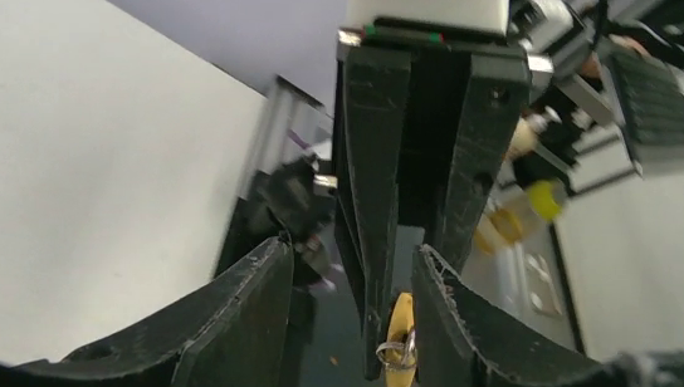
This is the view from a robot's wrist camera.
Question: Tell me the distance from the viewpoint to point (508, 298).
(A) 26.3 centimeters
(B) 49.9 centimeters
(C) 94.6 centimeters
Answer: C

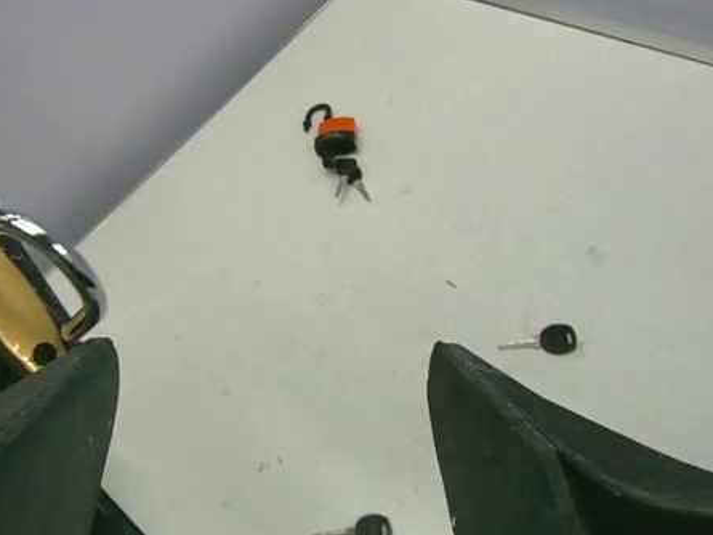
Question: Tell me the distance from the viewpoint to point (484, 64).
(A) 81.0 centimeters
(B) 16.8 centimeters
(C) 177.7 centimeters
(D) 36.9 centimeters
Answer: A

